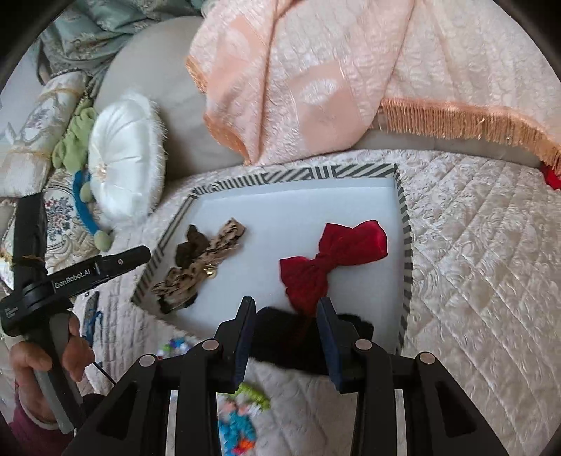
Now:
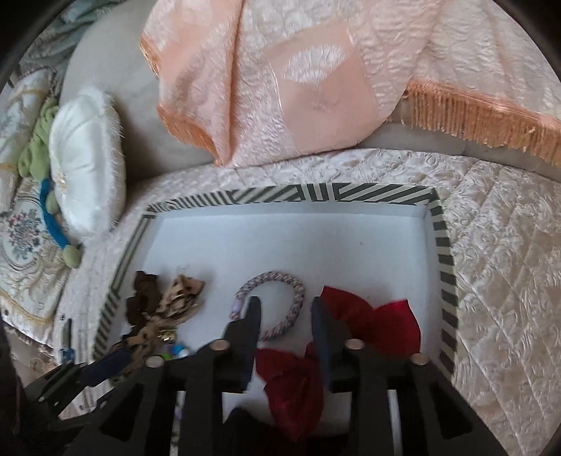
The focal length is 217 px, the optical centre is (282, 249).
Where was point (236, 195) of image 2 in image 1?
[267, 176]
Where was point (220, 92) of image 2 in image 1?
[254, 108]
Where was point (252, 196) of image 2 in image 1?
[278, 177]
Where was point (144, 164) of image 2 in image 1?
[179, 165]
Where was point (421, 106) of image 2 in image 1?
[392, 116]
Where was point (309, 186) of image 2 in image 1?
[316, 168]
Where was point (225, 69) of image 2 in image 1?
[259, 92]
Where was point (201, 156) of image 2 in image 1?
[232, 158]
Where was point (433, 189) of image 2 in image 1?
[395, 165]
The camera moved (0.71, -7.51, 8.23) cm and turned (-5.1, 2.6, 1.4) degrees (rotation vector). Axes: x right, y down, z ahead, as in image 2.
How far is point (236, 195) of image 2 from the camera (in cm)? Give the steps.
In image 1: (267, 176)
Lens distortion: small
With the camera's turn undone = (267, 176) rotated by (5.1, -2.6, -1.4) degrees = (254, 154)
Parallax in y = 154 - 195 = -41 px
Pixels from centre = 154 - 249 = -95 px
Depth = (focal length · move down - pixels from centre · move ahead) / parallax = (217 · (-7.51) - (-95) · 8.23) / (-41) = (-1629.67 - (-781.85)) / (-41) = -847.82 / (-41) = 20.7 cm
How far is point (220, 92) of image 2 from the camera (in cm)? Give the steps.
In image 1: (254, 108)
Lens distortion: too large to triangulate
Depth by eye ≈ 19.8 cm
